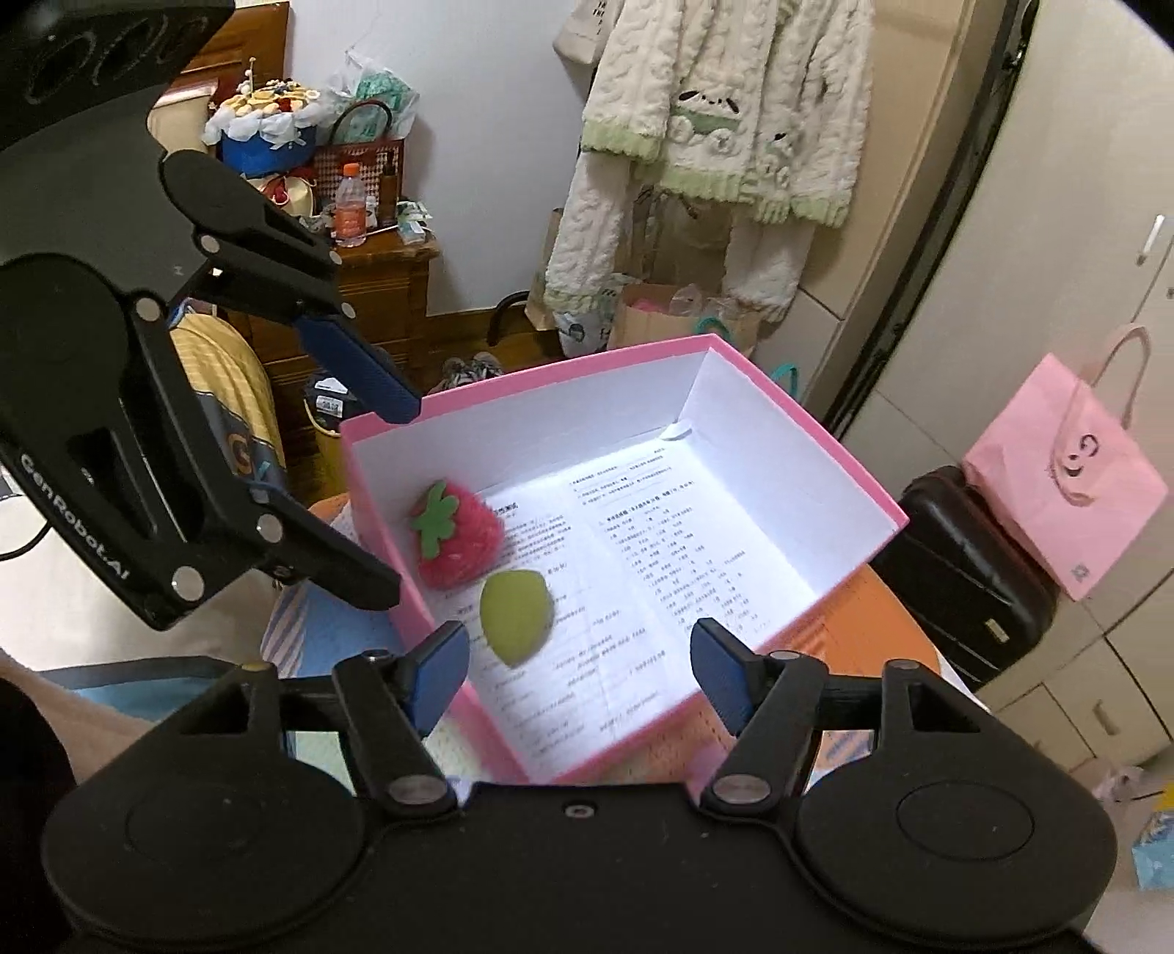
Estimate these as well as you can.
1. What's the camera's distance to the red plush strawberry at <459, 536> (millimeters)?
322 mm.
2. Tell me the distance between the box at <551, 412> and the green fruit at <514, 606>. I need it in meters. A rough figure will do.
0.13 m.
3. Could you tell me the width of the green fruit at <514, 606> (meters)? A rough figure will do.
0.04 m.
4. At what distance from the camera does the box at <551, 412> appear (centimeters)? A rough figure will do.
36 cm.
